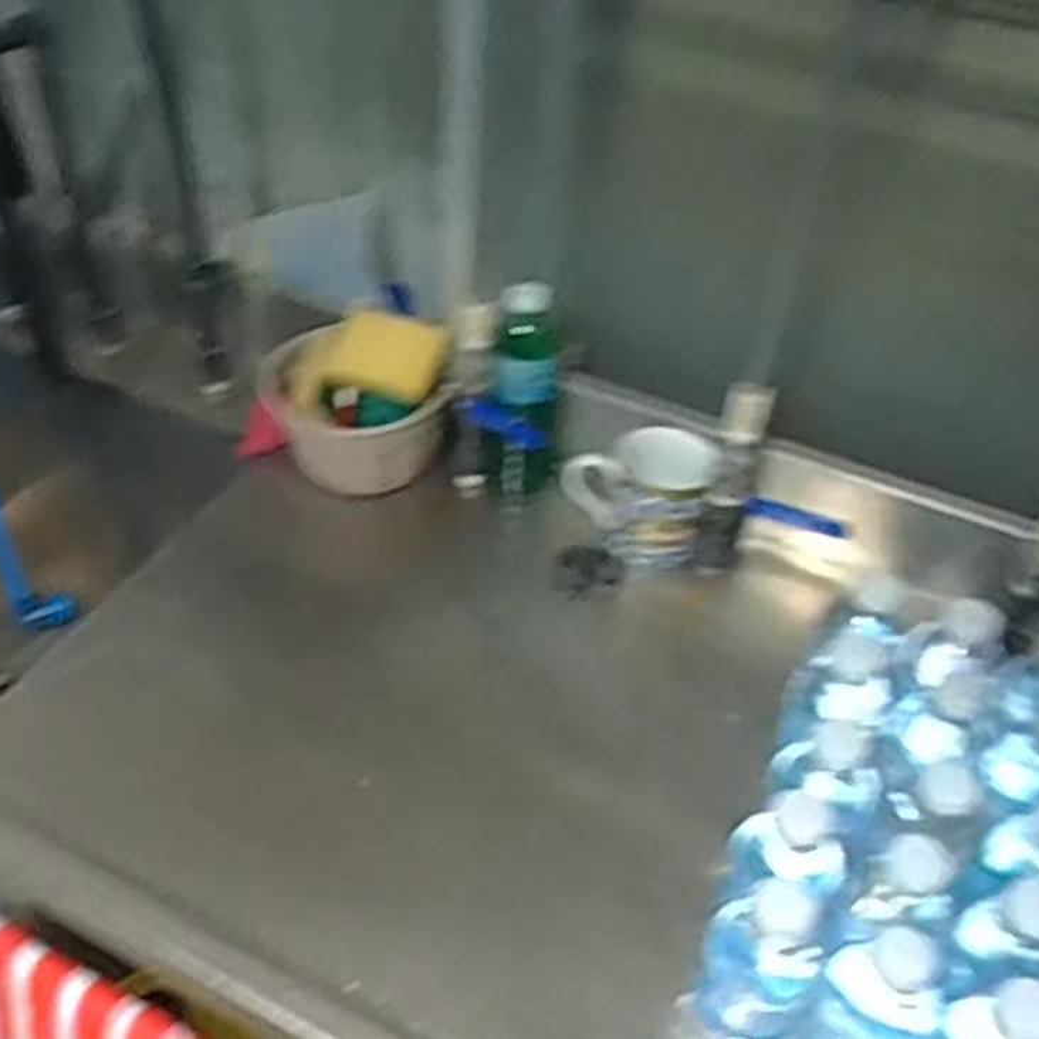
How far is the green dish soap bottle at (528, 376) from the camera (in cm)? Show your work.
Opposite edges: (524, 280), (524, 497)
Real size ≈ 20.6 cm
Size in pixels = 497 - 280 = 217 px
Focal length ≈ 1140 px
Distance = focal length · real size / size in pixels = 1140 · 20.6 / 217 = 108.2 cm
